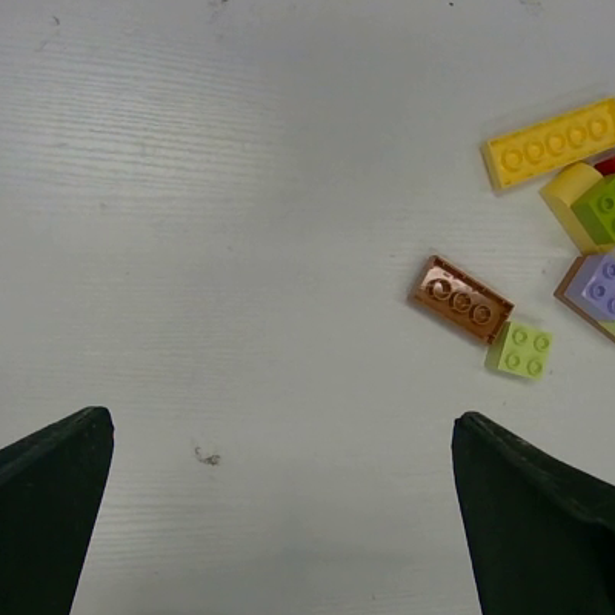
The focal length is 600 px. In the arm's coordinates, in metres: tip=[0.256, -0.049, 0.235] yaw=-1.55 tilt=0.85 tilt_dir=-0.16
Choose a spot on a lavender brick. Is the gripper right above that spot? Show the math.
Lavender brick: pixel (601, 289)
Where the gripper would land: (218, 365)
Gap right in the image: about 0.234 m
Gap up in the image: about 0.047 m
Image right, in the arm's axes = (cos(yaw), sin(yaw)) = (cos(-1.55), sin(-1.55)) = (0.021, -1.000)
Image up, in the arm's axes = (-sin(yaw), cos(yaw)) = (1.000, 0.021)
Move = gap right * image right + gap up * image up = 0.234 * (0.021, -1.000) + 0.047 * (1.000, 0.021) = (0.052, -0.233) m
New position = tip + move = (0.256, -0.049) + (0.052, -0.233) = (0.308, -0.282) m
Distance to move = sqrt(0.052^2 + (-0.233)^2) = 0.239 m
Lined up (within 0.02 m)? 0.239 >= 0.02, so no
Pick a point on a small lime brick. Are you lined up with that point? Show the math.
Small lime brick: pixel (518, 351)
Where the gripper would land: (218, 365)
Gap right in the image: about 0.185 m
Gap up in the image: about 0.008 m
Image right, in the arm's axes = (cos(yaw), sin(yaw)) = (cos(-1.55), sin(-1.55)) = (0.021, -1.000)
Image up, in the arm's axes = (-sin(yaw), cos(yaw)) = (1.000, 0.021)
Move = gap right * image right + gap up * image up = 0.185 * (0.021, -1.000) + 0.008 * (1.000, 0.021) = (0.012, -0.185) m
New position = tip + move = (0.256, -0.049) + (0.012, -0.185) = (0.268, -0.234) m
Distance to move = sqrt(0.012^2 + (-0.185)^2) = 0.185 m
Lined up (within 0.02 m)? 0.185 >= 0.02, so no
